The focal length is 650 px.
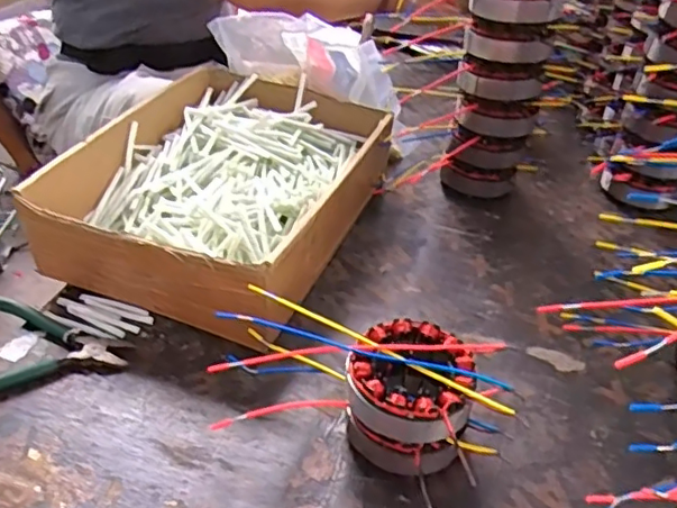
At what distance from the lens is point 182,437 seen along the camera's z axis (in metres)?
0.466

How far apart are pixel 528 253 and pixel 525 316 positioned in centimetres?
9.9

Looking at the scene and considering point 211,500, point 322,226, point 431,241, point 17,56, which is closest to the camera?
point 211,500

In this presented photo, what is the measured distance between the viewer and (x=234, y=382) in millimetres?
509

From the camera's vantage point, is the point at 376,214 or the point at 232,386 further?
the point at 376,214

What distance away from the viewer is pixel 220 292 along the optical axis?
0.502m

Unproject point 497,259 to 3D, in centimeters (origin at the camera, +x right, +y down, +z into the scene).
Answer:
(16.0, 0.5, 65.9)

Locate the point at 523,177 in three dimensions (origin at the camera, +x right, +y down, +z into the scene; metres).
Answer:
(0.220, -0.091, 0.778)

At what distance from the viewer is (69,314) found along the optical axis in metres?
0.547

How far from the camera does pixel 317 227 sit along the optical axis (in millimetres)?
550

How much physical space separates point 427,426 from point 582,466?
138 millimetres

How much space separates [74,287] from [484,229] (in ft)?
1.357

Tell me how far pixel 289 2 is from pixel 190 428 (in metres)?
0.610

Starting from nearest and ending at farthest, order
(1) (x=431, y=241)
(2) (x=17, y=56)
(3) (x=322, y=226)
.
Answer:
(3) (x=322, y=226)
(1) (x=431, y=241)
(2) (x=17, y=56)

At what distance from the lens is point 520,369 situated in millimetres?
540

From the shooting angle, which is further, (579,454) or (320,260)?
(320,260)

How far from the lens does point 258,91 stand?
29.64 inches

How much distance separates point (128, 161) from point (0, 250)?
0.915m

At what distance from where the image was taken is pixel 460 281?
627mm

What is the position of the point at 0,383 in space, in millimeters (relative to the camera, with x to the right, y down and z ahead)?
(-253, 97, 484)

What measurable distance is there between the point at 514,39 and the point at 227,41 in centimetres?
31.4

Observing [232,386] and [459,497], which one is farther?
[232,386]

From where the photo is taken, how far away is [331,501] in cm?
43.4
